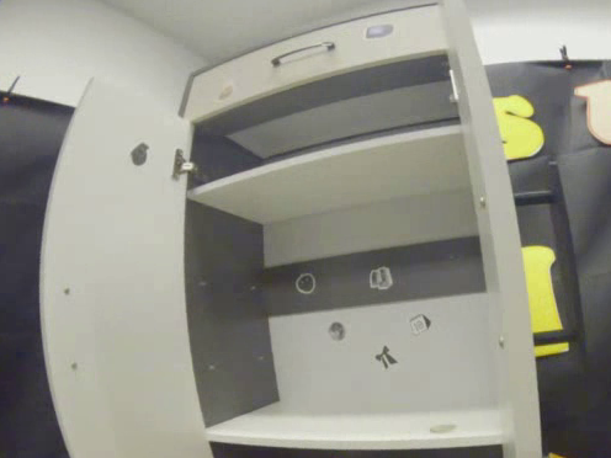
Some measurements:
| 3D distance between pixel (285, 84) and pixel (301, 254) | 40.6 centimeters |
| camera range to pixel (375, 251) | 77.4 centimeters |
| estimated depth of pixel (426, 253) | 72.1 centimeters |
